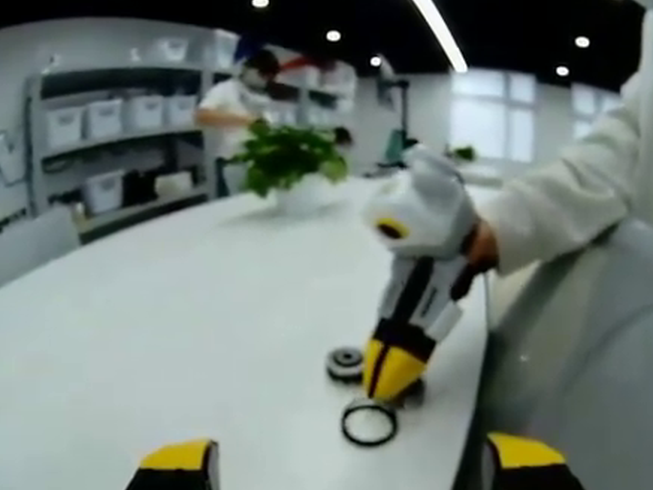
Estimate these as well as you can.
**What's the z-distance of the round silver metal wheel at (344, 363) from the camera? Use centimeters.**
I'd say 27.9 cm.

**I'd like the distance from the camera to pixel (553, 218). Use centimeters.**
It's roughly 24.2 cm from the lens.

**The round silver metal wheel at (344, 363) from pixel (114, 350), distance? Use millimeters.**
They're about 298 mm apart.

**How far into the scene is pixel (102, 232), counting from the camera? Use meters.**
Estimated at 2.168 m.

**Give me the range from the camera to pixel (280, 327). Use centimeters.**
Its depth is about 37.8 cm.

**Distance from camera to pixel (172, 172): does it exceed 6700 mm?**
no

